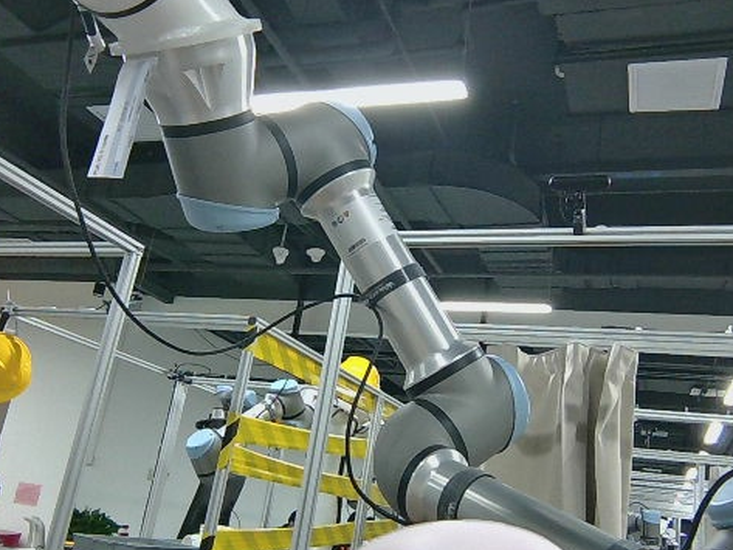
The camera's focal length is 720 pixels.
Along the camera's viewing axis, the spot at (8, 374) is 271.9 centimetres out.
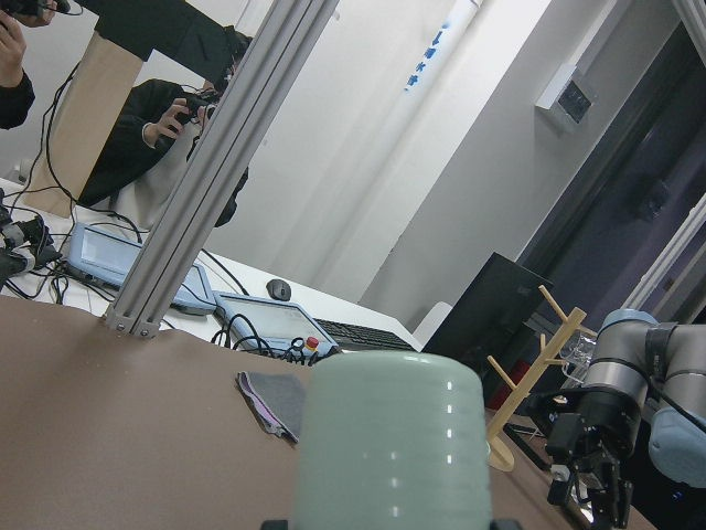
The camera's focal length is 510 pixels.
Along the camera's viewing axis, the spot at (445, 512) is 12.1 centimetres out.
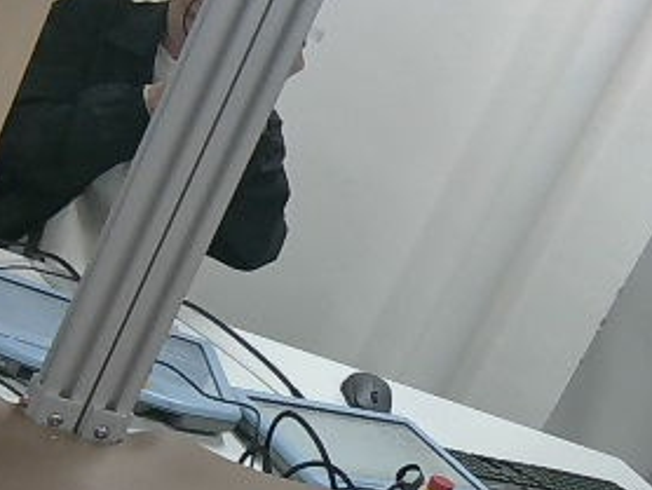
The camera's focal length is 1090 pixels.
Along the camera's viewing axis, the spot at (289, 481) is 83.6 centimetres out.
